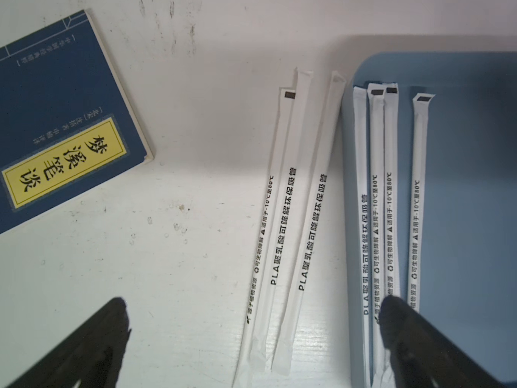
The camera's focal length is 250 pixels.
### Required end-effector translation to the yellow label? Answer in mm. Roughly is fine. Use a full sentence.
Getting the fingertips onto the yellow label requires moving 155 mm left, 0 mm up and 115 mm forward.

### Which one, up or down in the camera frame, makes the tool point straight at the dark blue book? Use a full sentence.
In the camera picture, the jaws need to travel toward the dark blue book by going up.

### Is the dark blue book left or right of the gripper, and by how much? Answer in mm. Roughly is fine. Use a full sentence.
The lateral move that lines the hand up with the dark blue book is 188 mm left.

### Would you say the shallow blue-grey plastic storage box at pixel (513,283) is left or right of the gripper? Use a full sentence.
With respect to the fingers, the shallow blue-grey plastic storage box is located on the right.

### Going 200 mm along the direction the fingers point: short of the dark blue book still?
no

### How far should I advance the hand so its fingertips are level with the shallow blue-grey plastic storage box? Answer in mm. Roughly is fine. Use a full sentence.
The along-axis distance from the fingertips to the shallow blue-grey plastic storage box works out to 87 mm.

